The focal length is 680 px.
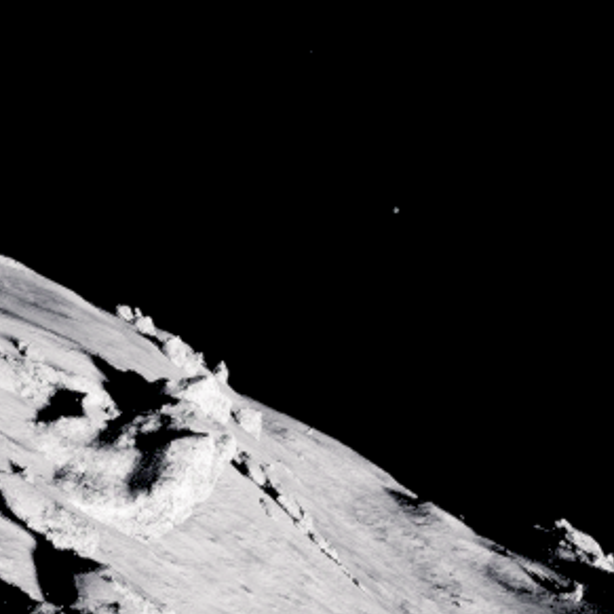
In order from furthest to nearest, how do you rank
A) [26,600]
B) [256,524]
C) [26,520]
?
[256,524] > [26,520] > [26,600]

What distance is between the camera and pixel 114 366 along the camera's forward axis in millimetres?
24876

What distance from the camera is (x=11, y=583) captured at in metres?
8.22

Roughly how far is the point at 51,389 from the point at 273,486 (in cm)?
1103

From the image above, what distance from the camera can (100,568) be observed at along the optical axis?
9199mm

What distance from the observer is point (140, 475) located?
45.6 ft

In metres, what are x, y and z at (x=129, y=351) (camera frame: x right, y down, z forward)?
(-14.87, 3.89, 55.63)

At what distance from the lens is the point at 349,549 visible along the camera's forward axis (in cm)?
4395

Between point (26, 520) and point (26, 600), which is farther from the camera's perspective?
point (26, 520)

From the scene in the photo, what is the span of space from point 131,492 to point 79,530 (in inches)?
126

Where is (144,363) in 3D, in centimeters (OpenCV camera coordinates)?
(-1330, 483, 5430)

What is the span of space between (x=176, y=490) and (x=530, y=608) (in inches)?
2927

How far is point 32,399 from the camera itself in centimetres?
1555

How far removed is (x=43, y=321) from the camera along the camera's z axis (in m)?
42.2

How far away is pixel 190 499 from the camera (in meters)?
14.0

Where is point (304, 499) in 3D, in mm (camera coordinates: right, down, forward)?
(-254, 14964, 51615)

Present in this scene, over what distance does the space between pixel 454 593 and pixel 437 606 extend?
11968mm

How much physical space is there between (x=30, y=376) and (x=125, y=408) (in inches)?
184

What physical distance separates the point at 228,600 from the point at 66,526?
5850 millimetres

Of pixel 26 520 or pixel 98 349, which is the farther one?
pixel 98 349

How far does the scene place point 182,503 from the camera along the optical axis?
1383 cm

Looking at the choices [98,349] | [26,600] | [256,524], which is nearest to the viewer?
[26,600]
